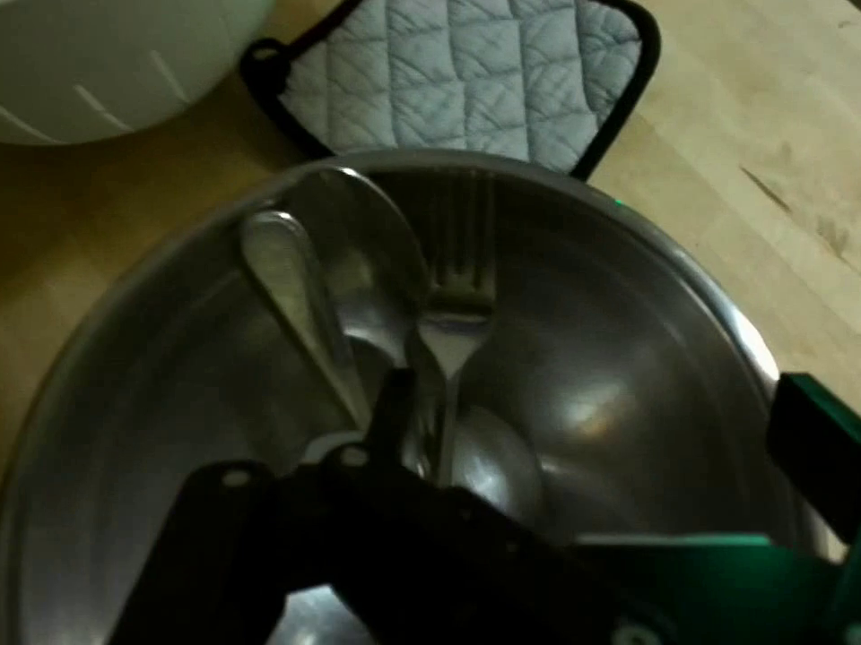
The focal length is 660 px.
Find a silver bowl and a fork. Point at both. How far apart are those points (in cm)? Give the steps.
Silver bowl: pixel (624, 373), depth ≈ 22.6 cm
Fork: pixel (452, 325), depth ≈ 22.1 cm
Gap in the image plane ≈ 6.1 cm
Depth gap = 22.6 − 22.1 = 0.5 cm
Distance = √(gap in the image plane² + depth gap²) = √(6.1² + 0.5²) = 6.1 cm
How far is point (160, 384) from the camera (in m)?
0.206
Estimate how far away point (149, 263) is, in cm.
19.2
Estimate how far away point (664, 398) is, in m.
0.221
